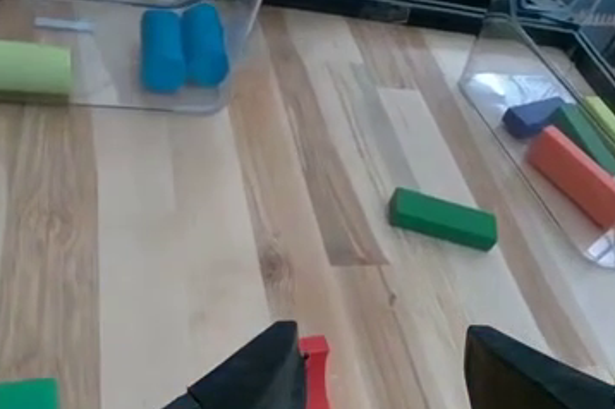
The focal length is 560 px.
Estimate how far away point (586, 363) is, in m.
0.352
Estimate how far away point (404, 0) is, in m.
0.546
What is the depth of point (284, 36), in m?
0.478
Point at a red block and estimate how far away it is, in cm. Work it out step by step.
Location: (559, 160)
Edge pixels: (565, 193), (594, 161)
Span in pixels = sqrt((594 - 565)**2 + (193 - 161)**2) = 43 px
Real span ~ 3.2 cm
Depth = focal length * real span / span in pixels = 560 * 3.2 / 43 = 41.7 cm
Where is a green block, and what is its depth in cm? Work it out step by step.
Location: (430, 215)
Edge pixels: (391, 204), (495, 234)
Span in pixels = sqrt((495 - 391)**2 + (234 - 204)**2) = 108 px
Real span ~ 7.5 cm
Depth = focal length * real span / span in pixels = 560 * 7.5 / 108 = 38.9 cm
